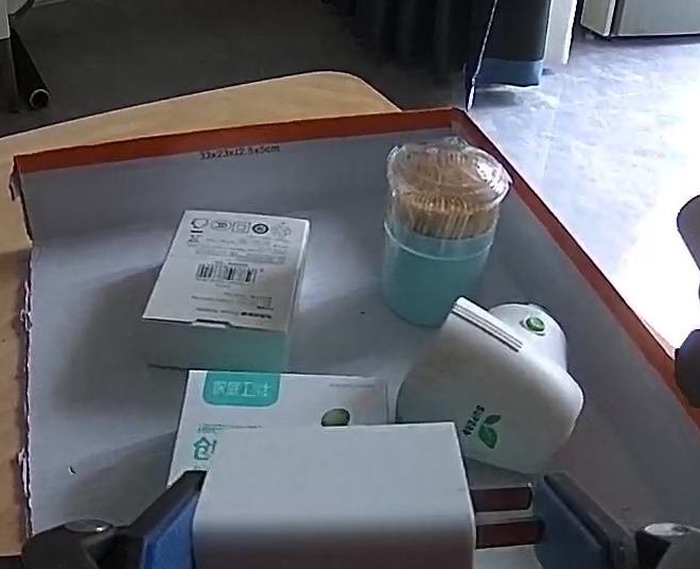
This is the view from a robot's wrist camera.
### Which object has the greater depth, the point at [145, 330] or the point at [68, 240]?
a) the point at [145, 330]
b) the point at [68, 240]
b)

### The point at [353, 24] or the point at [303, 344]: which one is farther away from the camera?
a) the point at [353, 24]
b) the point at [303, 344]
a)

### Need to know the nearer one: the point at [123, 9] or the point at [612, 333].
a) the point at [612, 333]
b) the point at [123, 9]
a)

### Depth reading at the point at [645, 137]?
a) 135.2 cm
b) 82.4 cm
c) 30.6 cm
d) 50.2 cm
a)

